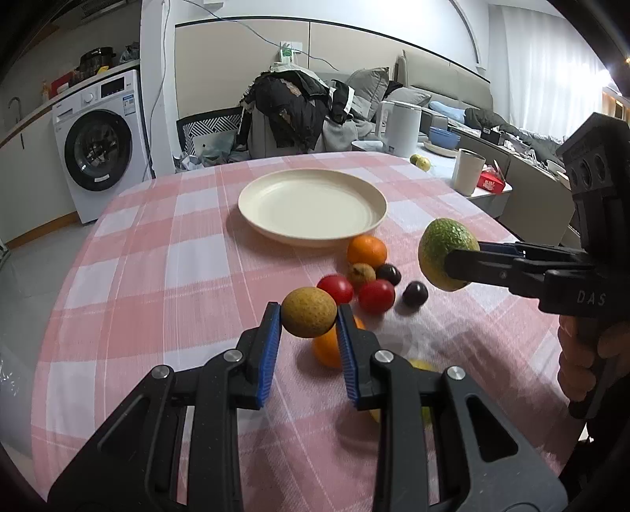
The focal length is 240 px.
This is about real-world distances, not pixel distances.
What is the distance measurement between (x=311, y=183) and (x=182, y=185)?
0.297 meters

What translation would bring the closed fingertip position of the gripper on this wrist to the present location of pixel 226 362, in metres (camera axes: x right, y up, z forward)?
(-0.027, -0.004, -0.059)

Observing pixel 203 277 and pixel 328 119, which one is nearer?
pixel 203 277

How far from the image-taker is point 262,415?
6.22 inches

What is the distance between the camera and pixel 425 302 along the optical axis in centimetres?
24.3

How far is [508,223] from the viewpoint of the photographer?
1034 millimetres

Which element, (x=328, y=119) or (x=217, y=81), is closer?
(x=328, y=119)

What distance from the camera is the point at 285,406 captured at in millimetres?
166

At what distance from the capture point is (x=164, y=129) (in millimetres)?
1433

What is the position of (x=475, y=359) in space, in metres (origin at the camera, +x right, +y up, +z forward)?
(0.173, -0.116, 0.188)

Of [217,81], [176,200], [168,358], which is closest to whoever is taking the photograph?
[168,358]

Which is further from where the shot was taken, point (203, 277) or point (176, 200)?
point (176, 200)

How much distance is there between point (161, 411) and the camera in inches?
1.78

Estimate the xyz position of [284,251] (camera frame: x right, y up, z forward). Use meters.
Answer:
(-0.031, -0.005, 0.320)

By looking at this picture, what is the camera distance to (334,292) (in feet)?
0.770

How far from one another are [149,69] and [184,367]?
1927 mm

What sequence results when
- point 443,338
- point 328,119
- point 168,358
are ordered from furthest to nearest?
point 328,119, point 443,338, point 168,358

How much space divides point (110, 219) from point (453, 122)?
96.39 inches

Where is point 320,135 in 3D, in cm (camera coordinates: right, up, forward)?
(8.2, 79.0, 158.2)

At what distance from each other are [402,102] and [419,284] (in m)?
1.109

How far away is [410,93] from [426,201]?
200.2cm

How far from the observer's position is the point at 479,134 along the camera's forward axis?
1286mm

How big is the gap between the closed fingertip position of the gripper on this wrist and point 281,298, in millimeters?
133

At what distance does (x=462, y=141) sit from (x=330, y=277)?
1.642 metres

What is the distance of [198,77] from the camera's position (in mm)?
1743

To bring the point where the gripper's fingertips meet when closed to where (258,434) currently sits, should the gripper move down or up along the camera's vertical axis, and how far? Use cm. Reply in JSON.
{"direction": "down", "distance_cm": 11.0}

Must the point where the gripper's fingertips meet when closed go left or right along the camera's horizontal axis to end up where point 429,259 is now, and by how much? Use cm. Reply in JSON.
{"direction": "right", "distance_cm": 9.3}
